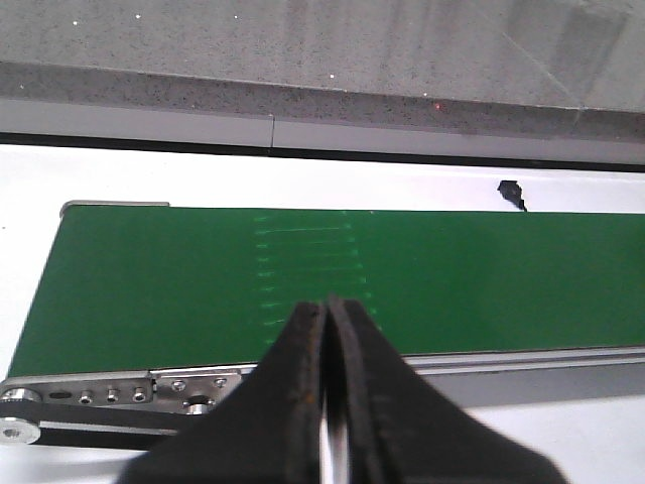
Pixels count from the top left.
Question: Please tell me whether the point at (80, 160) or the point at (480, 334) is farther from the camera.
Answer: point at (80, 160)

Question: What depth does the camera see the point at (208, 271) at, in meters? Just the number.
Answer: 0.356

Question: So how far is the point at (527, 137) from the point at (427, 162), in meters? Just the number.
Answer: 0.128

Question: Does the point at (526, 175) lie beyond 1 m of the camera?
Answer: no

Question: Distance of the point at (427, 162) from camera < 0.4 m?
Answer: no

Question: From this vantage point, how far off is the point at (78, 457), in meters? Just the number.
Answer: 0.314

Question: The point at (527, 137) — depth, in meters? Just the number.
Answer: 0.640

